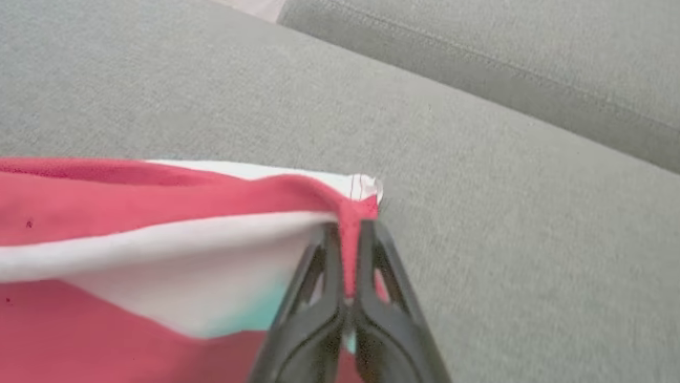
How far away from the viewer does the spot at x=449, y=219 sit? About 31.7 cm.
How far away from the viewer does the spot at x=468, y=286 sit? About 28.6 cm.
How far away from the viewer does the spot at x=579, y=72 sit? About 51.8 cm.
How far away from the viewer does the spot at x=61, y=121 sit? About 33.4 cm.
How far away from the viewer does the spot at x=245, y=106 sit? About 36.4 cm.
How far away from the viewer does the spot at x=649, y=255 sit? About 32.1 cm.
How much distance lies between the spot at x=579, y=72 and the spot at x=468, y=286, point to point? About 33.5 cm.
